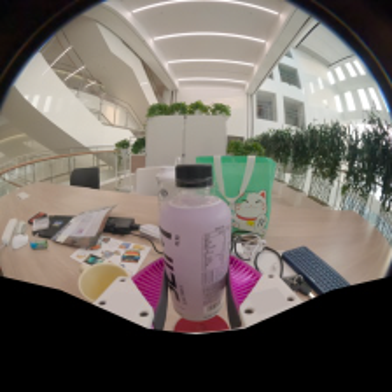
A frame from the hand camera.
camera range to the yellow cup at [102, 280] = 202mm
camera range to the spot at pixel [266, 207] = 450mm
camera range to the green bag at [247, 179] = 451mm
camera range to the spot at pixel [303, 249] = 374mm
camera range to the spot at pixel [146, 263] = 337mm
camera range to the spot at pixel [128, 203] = 743mm
